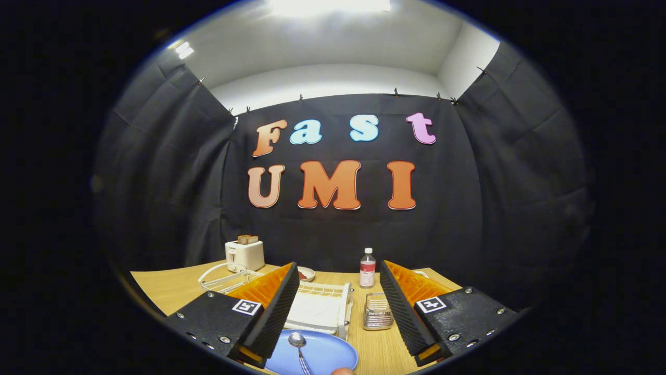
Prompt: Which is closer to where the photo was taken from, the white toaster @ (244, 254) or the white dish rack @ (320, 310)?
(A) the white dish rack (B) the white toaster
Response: A

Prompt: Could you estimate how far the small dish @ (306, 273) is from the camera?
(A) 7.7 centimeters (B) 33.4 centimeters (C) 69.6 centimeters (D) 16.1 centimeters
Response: C

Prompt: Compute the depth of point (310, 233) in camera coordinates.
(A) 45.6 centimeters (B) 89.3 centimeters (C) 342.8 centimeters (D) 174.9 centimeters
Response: B

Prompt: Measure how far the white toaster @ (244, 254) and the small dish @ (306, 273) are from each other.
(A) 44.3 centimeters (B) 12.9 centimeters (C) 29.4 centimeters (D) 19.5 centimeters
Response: C

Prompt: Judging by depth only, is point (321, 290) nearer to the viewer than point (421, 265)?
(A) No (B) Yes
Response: B

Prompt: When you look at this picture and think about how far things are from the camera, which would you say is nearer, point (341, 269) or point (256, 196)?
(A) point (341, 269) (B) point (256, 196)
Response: A

